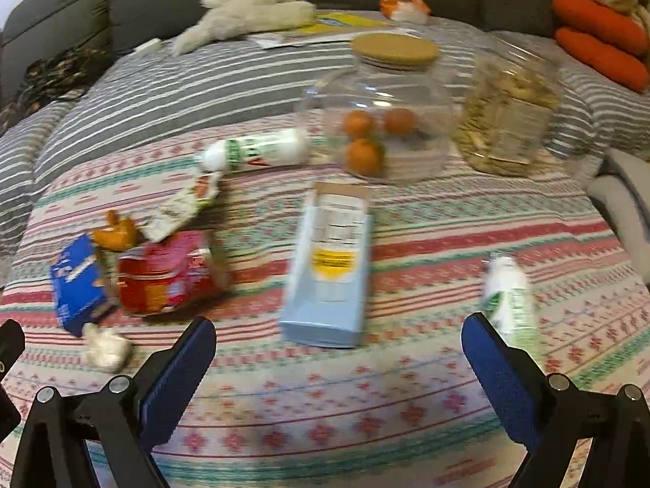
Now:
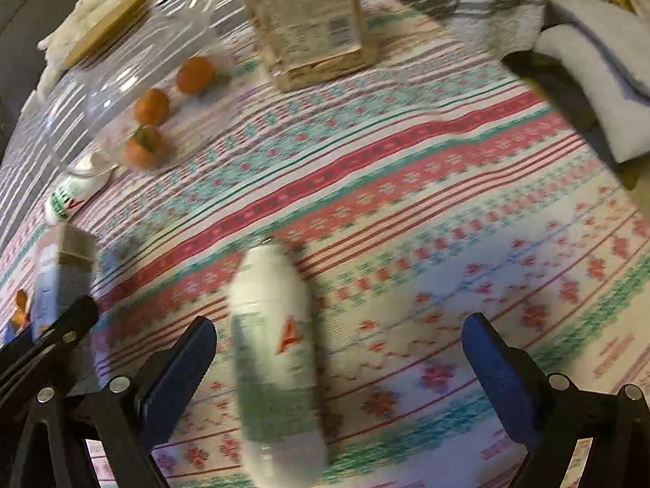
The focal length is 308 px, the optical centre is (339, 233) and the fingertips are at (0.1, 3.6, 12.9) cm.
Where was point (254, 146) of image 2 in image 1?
[464, 198]
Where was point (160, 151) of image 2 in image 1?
[380, 165]
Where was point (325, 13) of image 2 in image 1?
[526, 134]
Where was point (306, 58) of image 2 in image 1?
[501, 155]
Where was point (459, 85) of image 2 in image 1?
[570, 206]
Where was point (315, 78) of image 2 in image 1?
[496, 169]
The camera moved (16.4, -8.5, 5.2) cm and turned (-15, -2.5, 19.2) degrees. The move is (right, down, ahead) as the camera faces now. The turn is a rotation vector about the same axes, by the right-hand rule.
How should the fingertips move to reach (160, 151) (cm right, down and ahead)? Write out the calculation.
In image 1: (380, 165)
Lens distortion: too large to triangulate
Estimated depth ≈ 20.9 cm
Right of the camera ≈ -14.3 cm
Down from the camera ≈ -6.6 cm
Offset = (right, down, depth) - fingertips = (-14.3, -6.6, 20.9) - (0.1, 3.6, 12.9) = (-14.4, -10.2, 8.0) cm
Between the fingers? no
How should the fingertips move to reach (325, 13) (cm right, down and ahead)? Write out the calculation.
In image 1: (526, 134)
Lens distortion: too large to triangulate
Estimated depth ≈ 16.8 cm
Right of the camera ≈ -0.9 cm
Down from the camera ≈ -14.8 cm
Offset = (right, down, depth) - fingertips = (-0.9, -14.8, 16.8) - (0.1, 3.6, 12.9) = (-1.0, -18.4, 3.9) cm
Between the fingers? no
